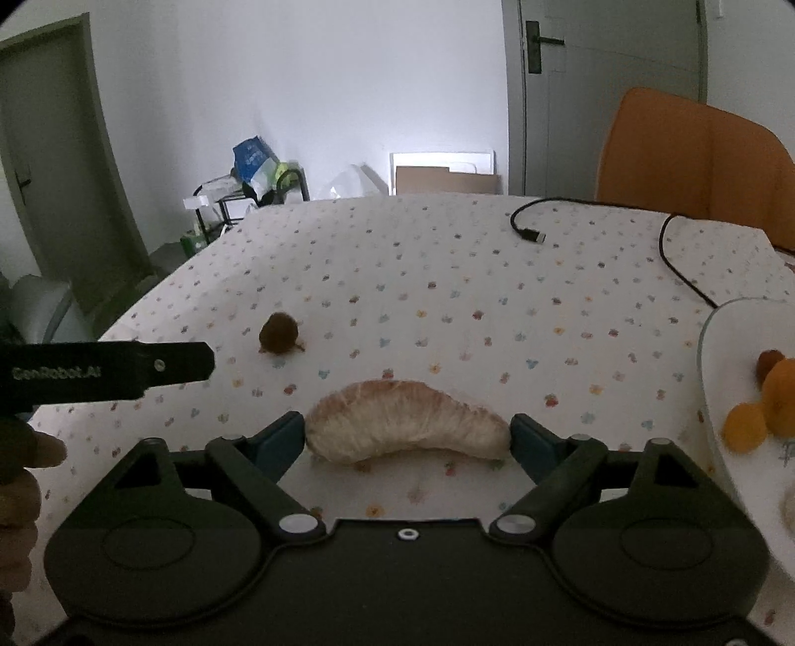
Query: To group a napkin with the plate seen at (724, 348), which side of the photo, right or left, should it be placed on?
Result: Right.
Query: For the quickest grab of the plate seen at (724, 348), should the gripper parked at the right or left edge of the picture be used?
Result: Right.
